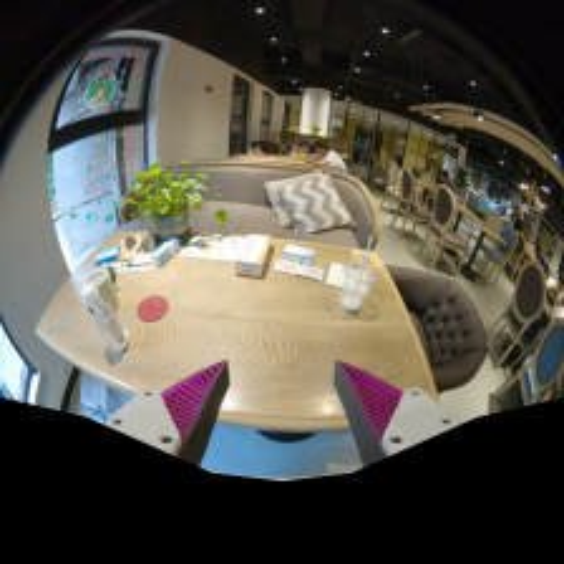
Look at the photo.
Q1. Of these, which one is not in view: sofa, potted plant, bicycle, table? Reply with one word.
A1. Bicycle

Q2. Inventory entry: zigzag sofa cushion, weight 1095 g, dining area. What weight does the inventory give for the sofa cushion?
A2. 1095 g

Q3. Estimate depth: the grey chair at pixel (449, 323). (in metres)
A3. approximately 0.724 m

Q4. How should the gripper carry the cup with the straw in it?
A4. Gently, keeping it upright

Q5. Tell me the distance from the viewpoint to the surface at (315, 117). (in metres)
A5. approximately 3.957 m

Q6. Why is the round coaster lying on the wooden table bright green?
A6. The round coaster is actually red, not green.

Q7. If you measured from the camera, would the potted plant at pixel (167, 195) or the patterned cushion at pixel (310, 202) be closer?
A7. the potted plant

